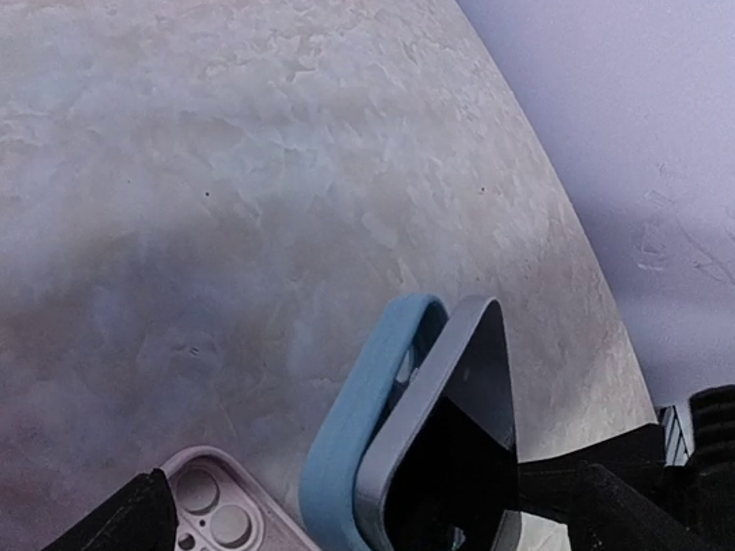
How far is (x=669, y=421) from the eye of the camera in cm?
50.8

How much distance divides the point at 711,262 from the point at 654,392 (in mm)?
190

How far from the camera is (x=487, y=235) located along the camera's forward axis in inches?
13.20

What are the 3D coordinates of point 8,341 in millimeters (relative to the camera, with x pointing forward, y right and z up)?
(123, -115, -22)

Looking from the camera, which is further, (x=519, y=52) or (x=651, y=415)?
(x=519, y=52)

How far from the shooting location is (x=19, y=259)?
0.13m

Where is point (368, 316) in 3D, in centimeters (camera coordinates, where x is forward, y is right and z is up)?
(23.1, 0.1, -2.0)

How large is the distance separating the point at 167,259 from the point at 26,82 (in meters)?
0.10

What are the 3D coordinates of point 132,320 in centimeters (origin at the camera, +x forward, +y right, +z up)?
(15.6, -8.3, -1.6)

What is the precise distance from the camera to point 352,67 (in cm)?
29.9

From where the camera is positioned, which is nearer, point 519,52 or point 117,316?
point 117,316

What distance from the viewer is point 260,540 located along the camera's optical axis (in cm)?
15.6

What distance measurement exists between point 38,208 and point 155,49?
10.3 cm

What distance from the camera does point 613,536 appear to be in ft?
0.24

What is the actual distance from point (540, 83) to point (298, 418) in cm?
52.1

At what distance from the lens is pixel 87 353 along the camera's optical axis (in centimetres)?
14.1

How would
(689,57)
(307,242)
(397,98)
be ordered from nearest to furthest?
(307,242)
(397,98)
(689,57)

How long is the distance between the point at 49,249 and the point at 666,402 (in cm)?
66.5

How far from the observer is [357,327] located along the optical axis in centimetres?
22.5

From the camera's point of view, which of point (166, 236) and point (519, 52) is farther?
point (519, 52)

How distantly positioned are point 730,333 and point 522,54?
0.43 m

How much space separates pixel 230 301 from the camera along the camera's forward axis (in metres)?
0.18

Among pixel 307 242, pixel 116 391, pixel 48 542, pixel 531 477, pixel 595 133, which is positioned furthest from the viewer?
pixel 595 133
